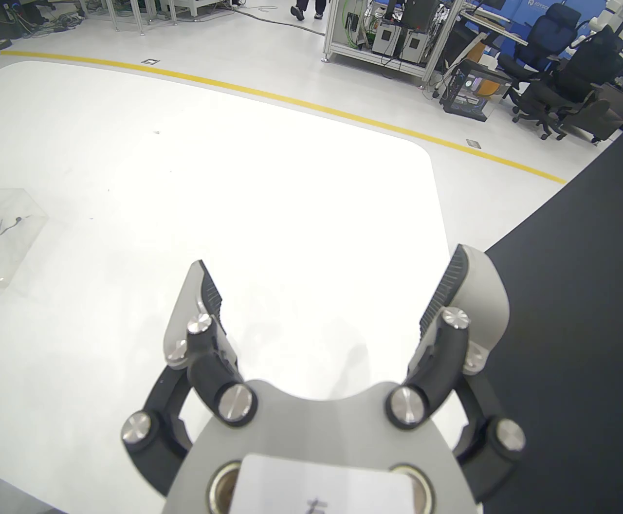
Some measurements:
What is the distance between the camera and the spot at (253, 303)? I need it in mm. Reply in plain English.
That's 236 mm.
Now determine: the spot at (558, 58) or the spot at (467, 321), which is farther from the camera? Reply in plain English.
The spot at (558, 58) is the more distant one.
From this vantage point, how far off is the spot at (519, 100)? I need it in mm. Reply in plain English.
Approximately 2664 mm.
